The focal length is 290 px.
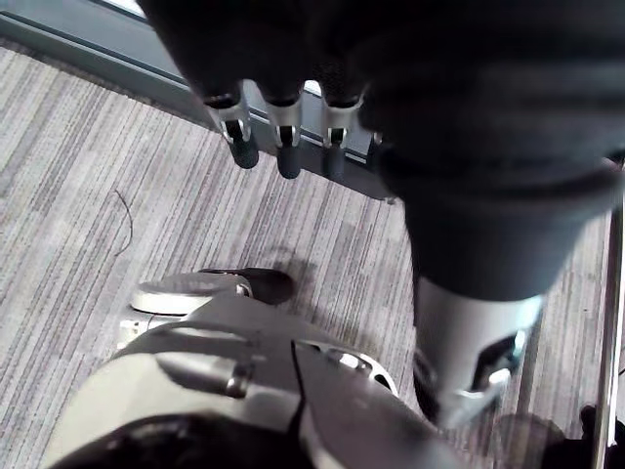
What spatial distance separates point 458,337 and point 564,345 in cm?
80.7

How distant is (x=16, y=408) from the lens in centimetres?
45.6

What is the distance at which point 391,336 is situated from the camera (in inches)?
23.38

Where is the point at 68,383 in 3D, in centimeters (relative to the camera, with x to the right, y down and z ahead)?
(-41.2, 22.4, 47.9)

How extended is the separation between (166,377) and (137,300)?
200mm

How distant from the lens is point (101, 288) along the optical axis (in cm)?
50.3

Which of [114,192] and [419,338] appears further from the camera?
[114,192]

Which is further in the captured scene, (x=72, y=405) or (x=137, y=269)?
(x=137, y=269)

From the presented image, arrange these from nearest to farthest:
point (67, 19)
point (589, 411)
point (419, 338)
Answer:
point (419, 338), point (67, 19), point (589, 411)

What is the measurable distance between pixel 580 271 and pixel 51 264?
1.09 m

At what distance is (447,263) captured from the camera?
0.242 ft

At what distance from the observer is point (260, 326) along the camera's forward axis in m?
0.18

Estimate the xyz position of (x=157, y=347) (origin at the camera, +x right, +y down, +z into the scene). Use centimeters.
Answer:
(-6.7, 4.2, 12.1)

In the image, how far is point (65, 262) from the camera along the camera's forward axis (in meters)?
0.50

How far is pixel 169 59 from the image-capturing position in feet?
1.45

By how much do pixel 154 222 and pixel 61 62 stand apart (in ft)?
1.10

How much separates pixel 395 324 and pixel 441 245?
1.847 ft

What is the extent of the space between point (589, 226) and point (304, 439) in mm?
942

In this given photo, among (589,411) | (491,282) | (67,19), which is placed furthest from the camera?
(589,411)

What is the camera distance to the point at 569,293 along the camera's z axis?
0.70 meters

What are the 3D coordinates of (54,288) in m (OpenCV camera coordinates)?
(-0.444, 0.073, 0.489)

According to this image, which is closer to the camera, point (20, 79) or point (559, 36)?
point (559, 36)

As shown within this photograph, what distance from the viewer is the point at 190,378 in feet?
0.35
